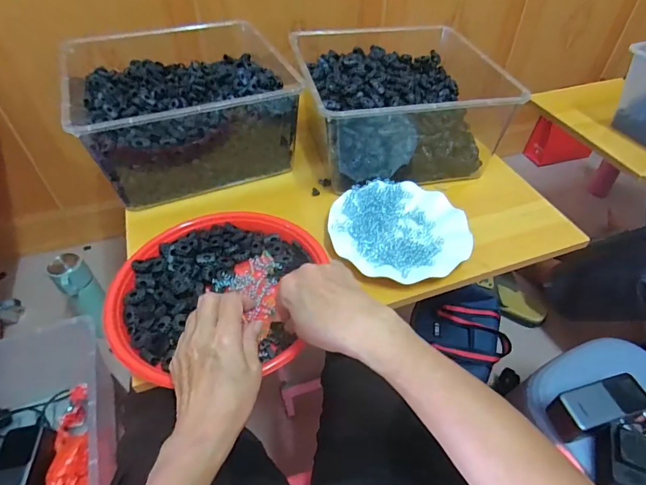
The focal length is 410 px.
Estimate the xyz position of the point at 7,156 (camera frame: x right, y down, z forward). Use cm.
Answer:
(-77.1, -21.2, 106.4)

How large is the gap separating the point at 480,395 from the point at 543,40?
1.51 m

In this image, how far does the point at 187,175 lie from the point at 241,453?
37.6 centimetres

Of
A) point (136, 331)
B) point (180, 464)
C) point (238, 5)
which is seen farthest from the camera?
point (238, 5)

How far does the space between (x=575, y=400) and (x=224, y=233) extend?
0.53m

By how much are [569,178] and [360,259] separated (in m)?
1.35

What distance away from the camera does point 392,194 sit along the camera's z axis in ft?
1.93

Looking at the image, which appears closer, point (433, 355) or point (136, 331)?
point (433, 355)

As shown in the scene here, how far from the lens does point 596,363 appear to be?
0.61 m

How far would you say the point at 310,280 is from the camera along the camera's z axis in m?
0.37

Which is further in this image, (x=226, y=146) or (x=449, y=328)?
(x=449, y=328)

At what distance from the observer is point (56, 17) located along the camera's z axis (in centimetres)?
92.6

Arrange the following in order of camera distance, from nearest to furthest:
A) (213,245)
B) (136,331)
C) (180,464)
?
(180,464)
(136,331)
(213,245)

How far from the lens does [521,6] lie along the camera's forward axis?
1.14m

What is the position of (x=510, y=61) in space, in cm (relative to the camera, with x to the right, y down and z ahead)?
(59.9, -57.7, 126.5)

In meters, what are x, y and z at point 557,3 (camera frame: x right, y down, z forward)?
(0.775, -0.789, 1.302)

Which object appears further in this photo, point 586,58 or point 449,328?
point 586,58

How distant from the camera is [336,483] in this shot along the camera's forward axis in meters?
0.47

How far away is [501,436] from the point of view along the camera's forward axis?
0.30 m

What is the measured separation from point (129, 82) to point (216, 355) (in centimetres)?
50.8

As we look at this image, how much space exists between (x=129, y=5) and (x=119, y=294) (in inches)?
28.39

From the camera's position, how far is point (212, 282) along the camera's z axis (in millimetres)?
486

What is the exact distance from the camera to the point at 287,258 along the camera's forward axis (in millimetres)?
517
